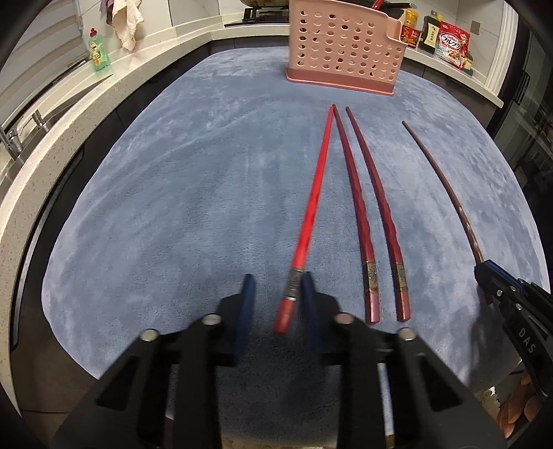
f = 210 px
The distance from the camera to the blue mat near (172, 207) is 15.1 centimetres.
Of the point at (292, 318) and the bright red chopstick near (312, 204), the camera is closer to the point at (292, 318).
Behind the point at (171, 182), at a greater camera distance, sits the point at (378, 92), by 10.6 centimetres.
Seen from the camera, the point at (409, 256) lies at a depth of 13.1 centimetres.
